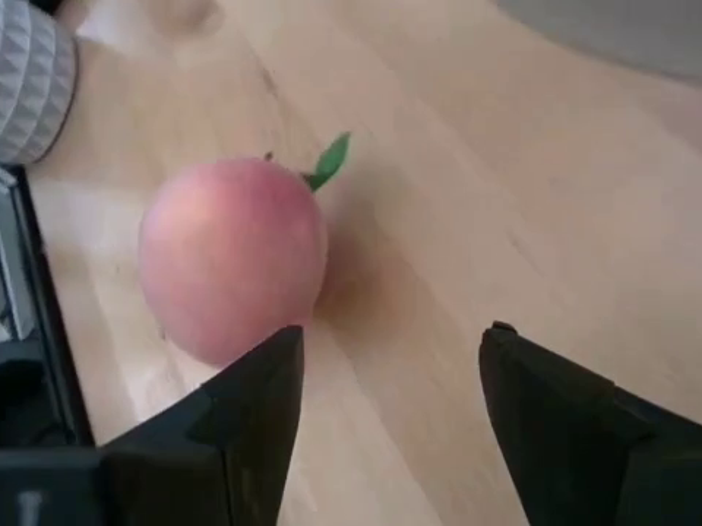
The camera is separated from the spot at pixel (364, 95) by 21.7 cm.
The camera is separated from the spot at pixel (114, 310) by 30.8 cm.
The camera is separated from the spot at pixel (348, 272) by 20.7 cm.
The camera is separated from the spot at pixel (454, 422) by 16.9 cm.
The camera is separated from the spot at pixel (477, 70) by 18.7 cm.
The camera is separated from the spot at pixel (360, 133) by 21.5 cm.
